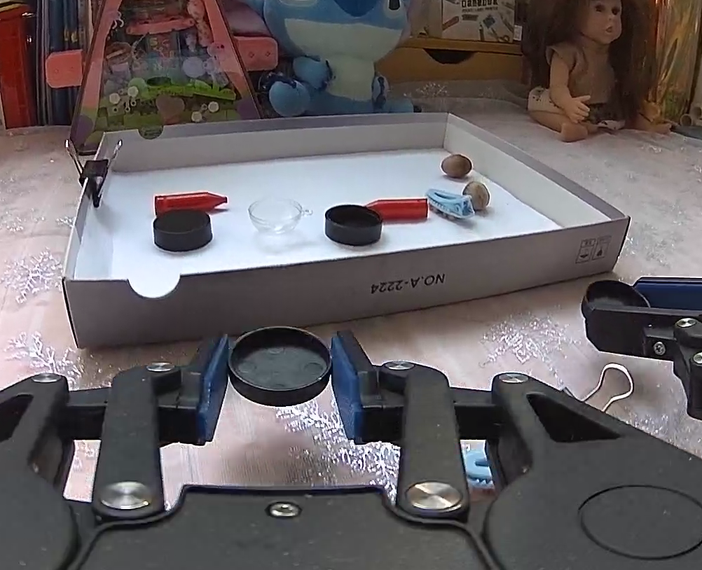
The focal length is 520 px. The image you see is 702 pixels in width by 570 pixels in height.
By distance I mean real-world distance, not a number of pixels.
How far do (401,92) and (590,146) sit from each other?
232mm

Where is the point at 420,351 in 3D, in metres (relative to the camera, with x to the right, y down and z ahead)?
(0.030, 0.029, 0.222)

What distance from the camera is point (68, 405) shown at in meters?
0.088

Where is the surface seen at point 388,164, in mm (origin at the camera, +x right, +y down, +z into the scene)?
(31, -97, 414)

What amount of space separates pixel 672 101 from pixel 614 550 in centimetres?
89.6

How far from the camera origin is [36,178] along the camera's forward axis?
0.350 meters

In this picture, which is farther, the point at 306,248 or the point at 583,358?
the point at 306,248

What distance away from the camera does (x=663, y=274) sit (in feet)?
0.966

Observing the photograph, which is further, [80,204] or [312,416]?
[80,204]

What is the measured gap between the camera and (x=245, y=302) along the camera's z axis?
21.0cm

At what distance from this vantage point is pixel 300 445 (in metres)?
0.175

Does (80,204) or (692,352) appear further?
(80,204)

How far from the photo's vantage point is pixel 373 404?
4.16 inches

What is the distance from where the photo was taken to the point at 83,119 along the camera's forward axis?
0.407 meters

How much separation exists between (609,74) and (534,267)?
46.9 cm

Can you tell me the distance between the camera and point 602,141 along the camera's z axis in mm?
546

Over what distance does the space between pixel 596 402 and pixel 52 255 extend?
28.4 centimetres
